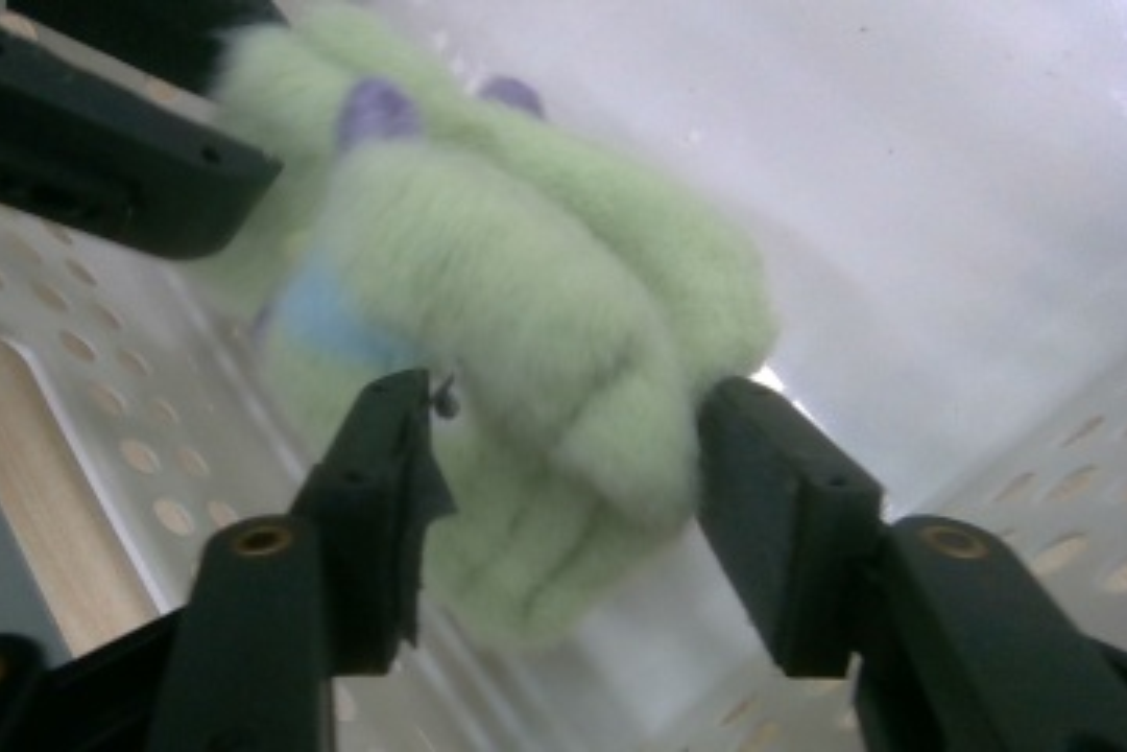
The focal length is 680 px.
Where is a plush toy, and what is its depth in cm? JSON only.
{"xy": [461, 245], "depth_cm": 8.9}
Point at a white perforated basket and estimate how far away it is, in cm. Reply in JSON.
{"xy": [921, 142], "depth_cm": 15.0}
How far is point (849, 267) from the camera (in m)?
0.148
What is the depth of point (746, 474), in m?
0.079
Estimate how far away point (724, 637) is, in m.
0.136
